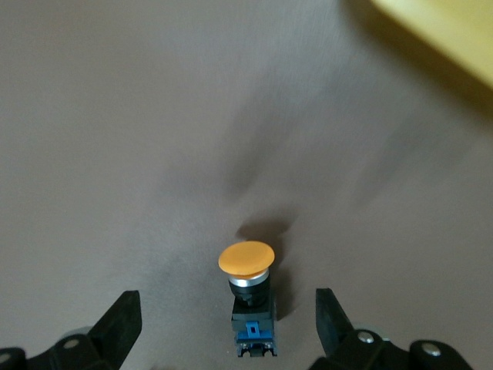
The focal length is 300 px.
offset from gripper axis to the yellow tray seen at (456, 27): right by 0.136 metres, then up by 0.153 metres
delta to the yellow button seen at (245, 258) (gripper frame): right by 0.009 metres, then up by 0.008 metres, then forward by 0.033 metres
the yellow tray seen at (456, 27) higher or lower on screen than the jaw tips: higher
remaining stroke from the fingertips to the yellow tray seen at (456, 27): 0.031 metres
